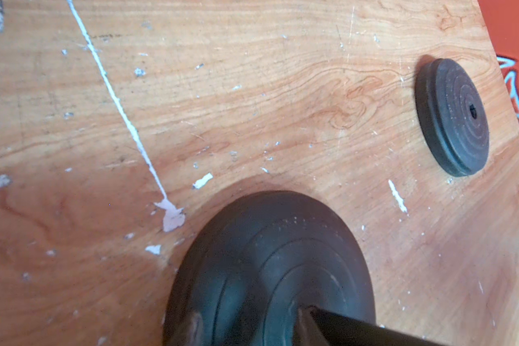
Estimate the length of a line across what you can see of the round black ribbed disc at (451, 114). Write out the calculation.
Actual span ≈ 10.3 cm
Endpoints: (434, 60), (470, 174)
Span in pixels = √((470 - 434)² + (174 - 60)²) = 120 px
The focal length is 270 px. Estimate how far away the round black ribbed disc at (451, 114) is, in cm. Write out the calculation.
Distance = focal length × actual span / span in pixels = 270 × 10.3 / 120 = 23.2 cm
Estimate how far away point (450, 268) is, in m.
0.228
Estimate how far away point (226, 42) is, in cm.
14.4
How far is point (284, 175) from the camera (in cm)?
14.9
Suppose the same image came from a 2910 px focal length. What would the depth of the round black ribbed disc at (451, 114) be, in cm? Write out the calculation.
Distance = focal length × actual span / span in pixels = 2910 × 10.3 / 120 = 249.8 cm
